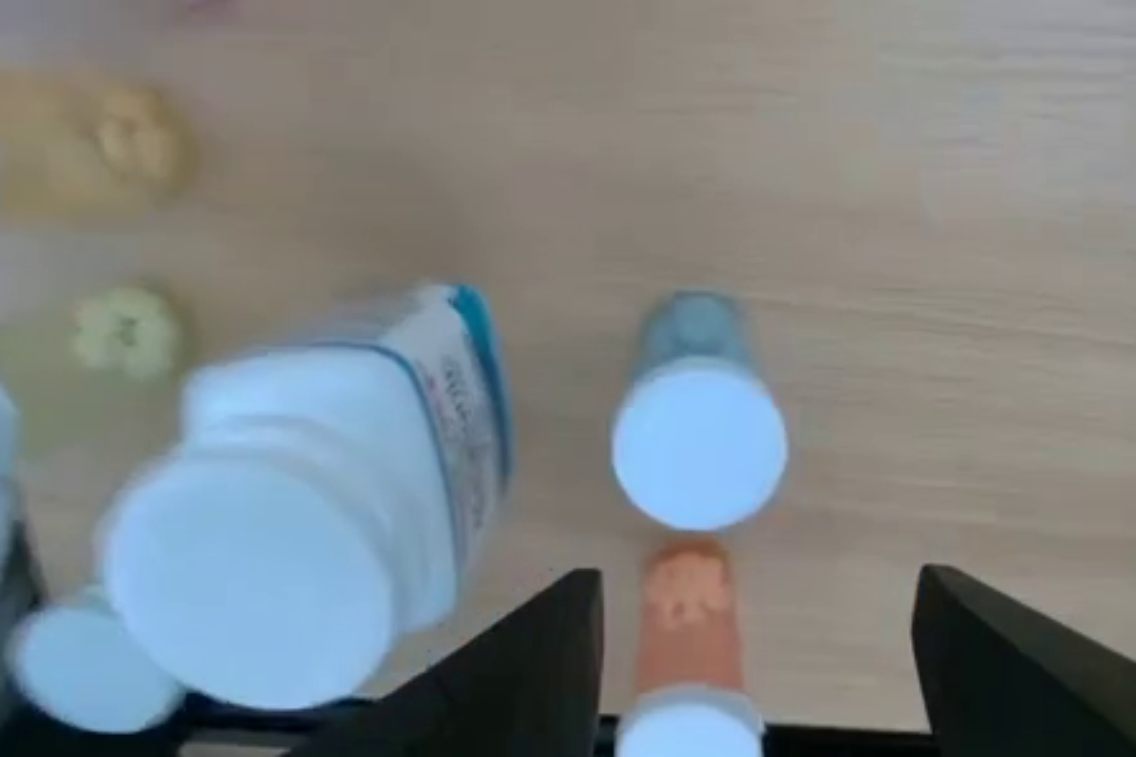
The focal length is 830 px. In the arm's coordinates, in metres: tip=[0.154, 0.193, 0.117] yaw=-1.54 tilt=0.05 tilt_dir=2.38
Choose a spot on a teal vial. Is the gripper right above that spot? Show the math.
Teal vial: pixel (696, 447)
Spot straight below the gripper: (757, 524)
Error right in the picture ≈ -0.011 m
Error up in the picture ≈ 0.012 m
Picture right, in the arm's axes = (cos(yaw), sin(yaw)) = (cos(-1.54), sin(-1.54)) = (0.031, -1.000)
Picture up, in the arm's axes = (-sin(yaw), cos(yaw)) = (1.000, 0.031)
Move = error right × picture right + error up × picture up = -0.011 × (0.031, -1.000) + 0.012 × (1.000, 0.031) = (0.012, 0.011) m
Goal = tip + move = (0.154, 0.193) + (0.012, 0.011) = (0.166, 0.204) m
Distance to move = √(0.012² + 0.011²) = 0.016 m
Lined up (within 0.02 m)? 0.016 < 0.02, so yes
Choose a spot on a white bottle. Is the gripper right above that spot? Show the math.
White bottle: pixel (309, 533)
Spot straight below the gripper: (757, 524)
Error right in the picture ≈ -0.062 m
Error up in the picture ≈ 0.008 m
Picture right, in the arm's axes = (cos(yaw), sin(yaw)) = (cos(-1.54), sin(-1.54)) = (0.031, -1.000)
Picture up, in the arm's axes = (-sin(yaw), cos(yaw)) = (1.000, 0.031)
Move = error right × picture right + error up × picture up = -0.062 × (0.031, -1.000) + 0.008 × (1.000, 0.031) = (0.006, 0.062) m
Goal = tip + move = (0.154, 0.193) + (0.006, 0.062) = (0.160, 0.255) m
Distance to move = √(0.006² + 0.062²) = 0.062 m
Lined up (within 0.02 m)? 0.062 ≥ 0.02, so no
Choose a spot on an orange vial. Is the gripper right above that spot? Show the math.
Orange vial: pixel (686, 612)
Spot straight below the gripper: (757, 524)
Error right in the picture ≈ -0.013 m
Error up in the picture ≈ -0.044 m
Picture right, in the arm's axes = (cos(yaw), sin(yaw)) = (cos(-1.54), sin(-1.54)) = (0.031, -1.000)
Picture up, in the arm's axes = (-sin(yaw), cos(yaw)) = (1.000, 0.031)
Move = error right × picture right + error up × picture up = -0.013 × (0.031, -1.000) + (-0.044) × (1.000, 0.031) = (-0.044, 0.012) m
Goal = tip + move = (0.154, 0.193) + (-0.044, 0.012) = (0.110, 0.205) m
Distance to move = √((-0.044)² + 0.012²) = 0.046 m
Lined up (within 0.02 m)? 0.046 ≥ 0.02, so no
